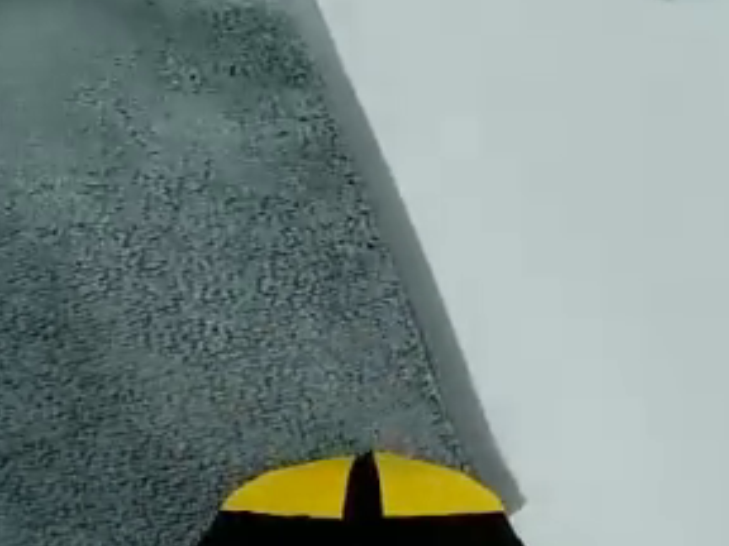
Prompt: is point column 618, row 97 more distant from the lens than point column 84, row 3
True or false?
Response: True.

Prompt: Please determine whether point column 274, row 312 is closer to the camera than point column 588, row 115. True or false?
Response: True.

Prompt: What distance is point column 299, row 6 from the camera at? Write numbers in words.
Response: Fifteen centimetres.

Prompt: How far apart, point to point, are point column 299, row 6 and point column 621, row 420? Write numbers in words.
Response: Sixteen centimetres.

